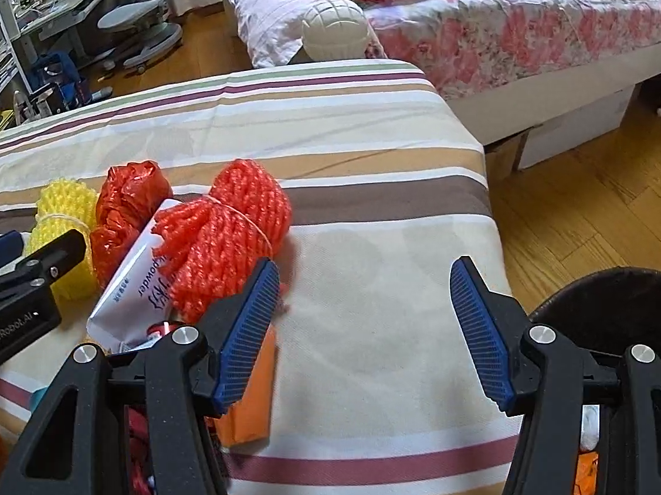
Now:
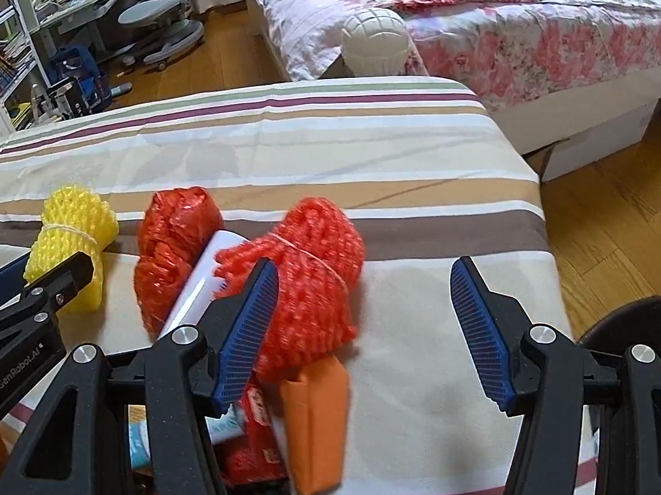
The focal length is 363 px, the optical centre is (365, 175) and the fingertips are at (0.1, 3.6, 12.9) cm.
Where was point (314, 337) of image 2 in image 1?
[232, 284]
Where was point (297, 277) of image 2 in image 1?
[219, 229]
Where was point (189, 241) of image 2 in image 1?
[139, 209]
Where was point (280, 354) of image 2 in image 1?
[201, 299]
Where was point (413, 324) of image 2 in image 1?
[342, 284]
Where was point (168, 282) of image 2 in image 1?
[116, 243]
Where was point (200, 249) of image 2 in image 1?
[148, 216]
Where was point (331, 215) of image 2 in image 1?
[254, 173]
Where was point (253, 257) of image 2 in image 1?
[186, 215]
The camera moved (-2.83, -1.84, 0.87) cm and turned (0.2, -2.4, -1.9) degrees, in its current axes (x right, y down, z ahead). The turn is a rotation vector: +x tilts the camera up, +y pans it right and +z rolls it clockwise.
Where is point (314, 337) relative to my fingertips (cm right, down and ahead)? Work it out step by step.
In image 1: (232, 284)
Lens distortion: too large to triangulate
Depth ≈ 12.2 cm
Right of the camera ≈ -1.9 cm
Down from the camera ≈ 5.9 cm
Offset = (right, down, depth) - fingertips = (-1.9, 5.9, 12.2) - (0.1, 3.6, 12.9) = (-2.0, 2.3, -0.7) cm
Between the fingers? no
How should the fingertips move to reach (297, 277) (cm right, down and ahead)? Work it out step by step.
In image 1: (219, 229)
Lens distortion: too large to triangulate
Depth ≈ 13.3 cm
Right of the camera ≈ -2.6 cm
Down from the camera ≈ 3.9 cm
Offset = (right, down, depth) - fingertips = (-2.6, 3.9, 13.3) - (0.1, 3.6, 12.9) = (-2.7, 0.3, 0.4) cm
Between the fingers? maybe
